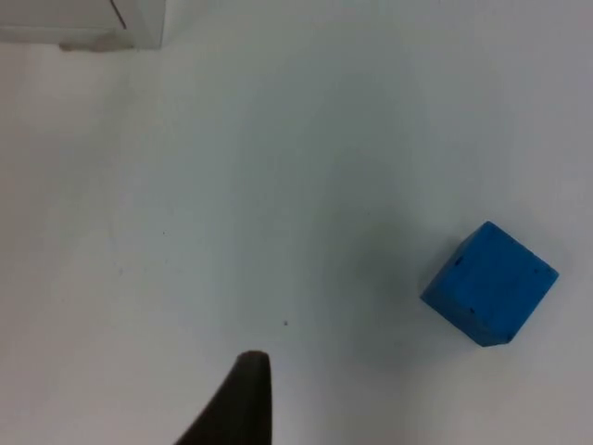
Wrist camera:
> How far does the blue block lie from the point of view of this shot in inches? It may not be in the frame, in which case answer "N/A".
12.1 inches
